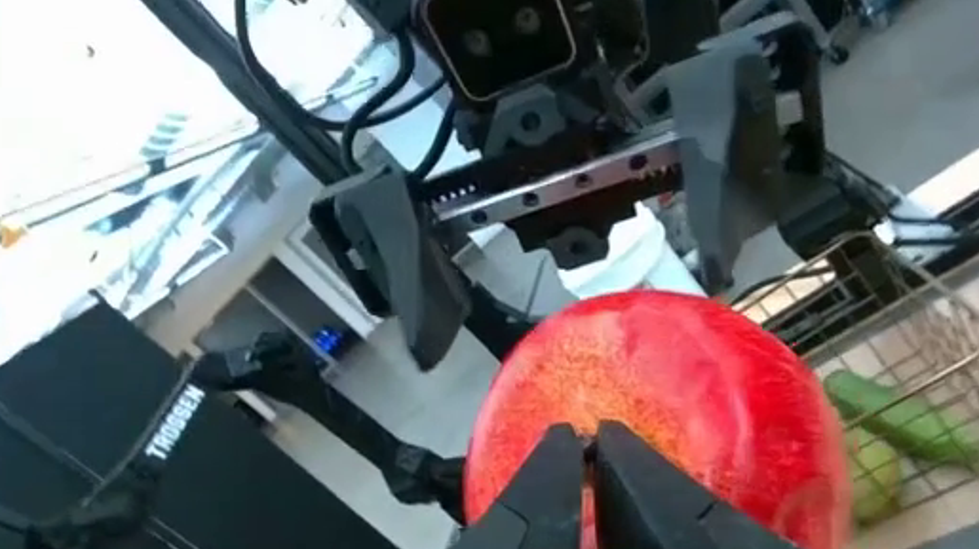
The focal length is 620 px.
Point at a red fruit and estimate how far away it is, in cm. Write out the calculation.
Position in the image: (652, 359)
Endpoints: (486, 397), (840, 439)
Span in the image = √((840 − 486)² + (439 − 397)²) = 356 px
True span ≈ 6.7 cm
Distance from the camera = focal length × true span ÷ span in the image = 620 × 6.7 ÷ 356 = 11.7 cm
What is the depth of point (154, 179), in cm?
367.3
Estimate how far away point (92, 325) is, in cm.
201.9
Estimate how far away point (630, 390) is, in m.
0.111
